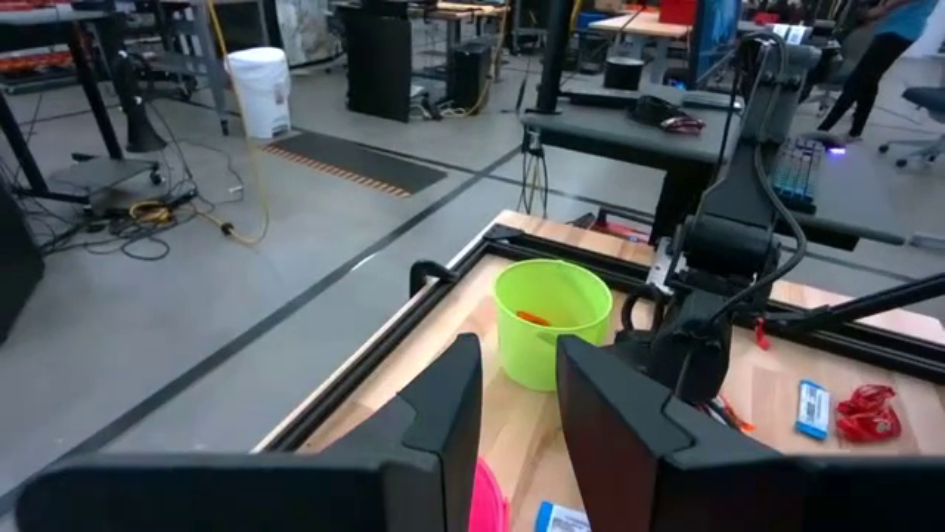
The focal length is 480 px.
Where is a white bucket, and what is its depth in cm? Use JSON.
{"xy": [259, 89], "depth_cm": 365.8}
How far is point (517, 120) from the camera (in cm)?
460.5
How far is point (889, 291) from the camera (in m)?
0.623
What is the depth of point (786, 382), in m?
0.634
